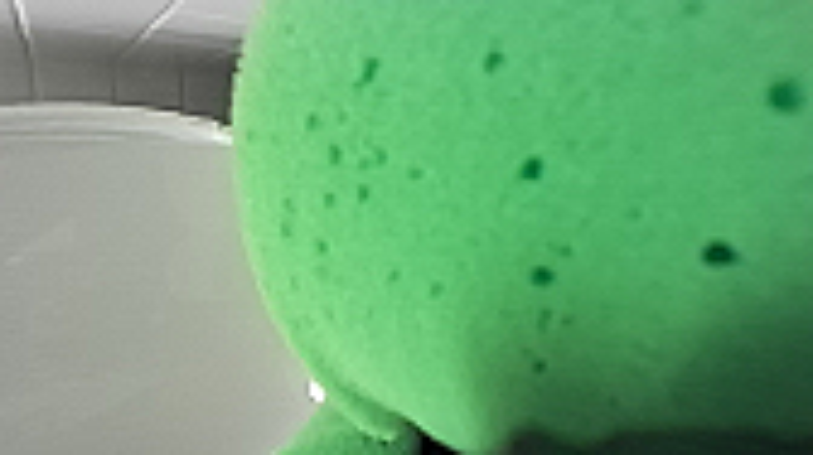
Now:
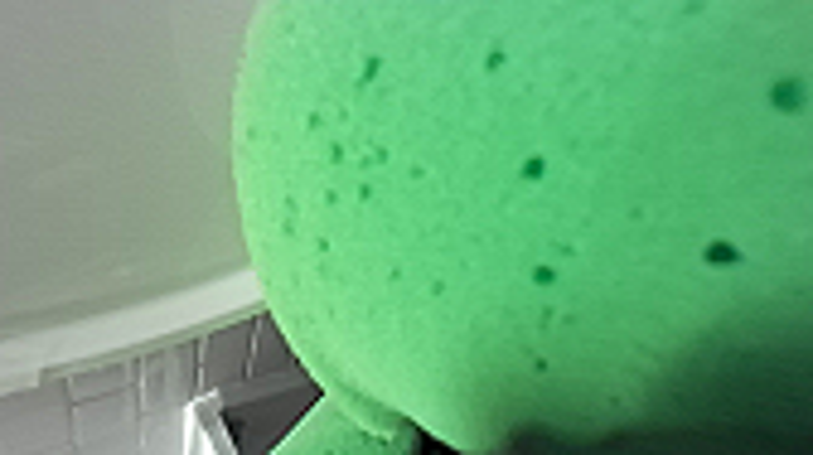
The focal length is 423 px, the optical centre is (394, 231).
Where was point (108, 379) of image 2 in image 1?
out of view
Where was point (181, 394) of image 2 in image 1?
out of view
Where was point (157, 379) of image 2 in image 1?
out of view
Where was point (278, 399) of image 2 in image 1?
out of view
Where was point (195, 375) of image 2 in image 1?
out of view
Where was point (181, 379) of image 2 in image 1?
out of view
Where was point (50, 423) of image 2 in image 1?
out of view
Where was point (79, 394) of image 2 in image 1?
out of view
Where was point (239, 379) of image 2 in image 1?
out of view
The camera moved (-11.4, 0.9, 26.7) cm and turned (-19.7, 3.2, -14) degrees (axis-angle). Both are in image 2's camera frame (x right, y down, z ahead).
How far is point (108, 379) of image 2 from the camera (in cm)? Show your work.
In image 1: out of view, so can't triangulate
Estimated depth: about 57.2 cm
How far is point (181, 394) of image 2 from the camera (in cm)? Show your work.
In image 1: out of view, so can't triangulate
Estimated depth: about 67.3 cm
